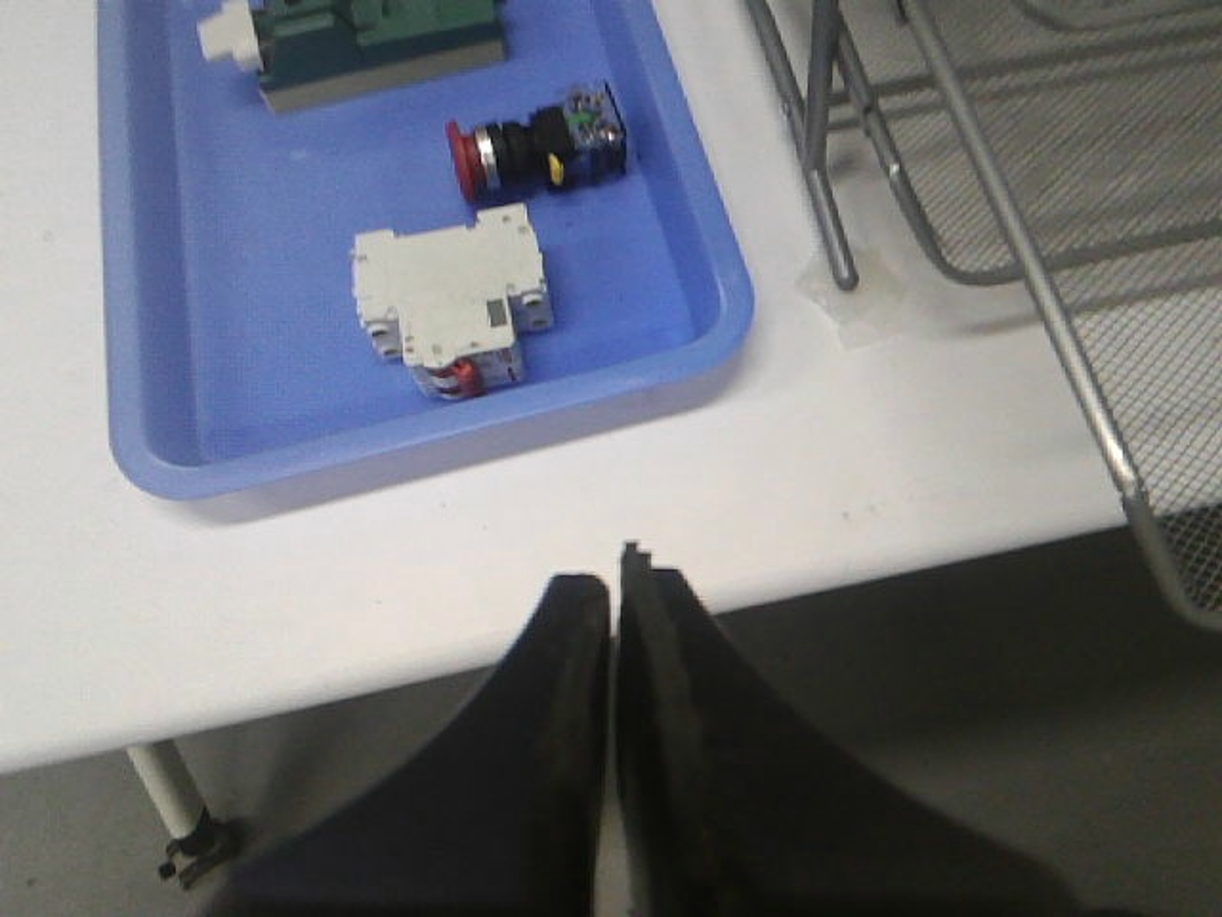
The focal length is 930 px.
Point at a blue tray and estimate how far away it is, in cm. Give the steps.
Location: (249, 381)
Opposite edges: (106, 250), (730, 232)
Apparent span = sqrt((730 - 106)^2 + (250 - 232)^2) = 624 px
True span: about 26.8 cm
Distance from the camera = focal length * true span / apparent span = 930 * 26.8 / 624 = 39.9 cm
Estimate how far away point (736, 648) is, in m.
0.10
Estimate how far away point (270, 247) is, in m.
0.43
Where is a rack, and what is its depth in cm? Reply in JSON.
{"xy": [1045, 132], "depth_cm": 43.1}
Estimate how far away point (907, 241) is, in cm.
42.5
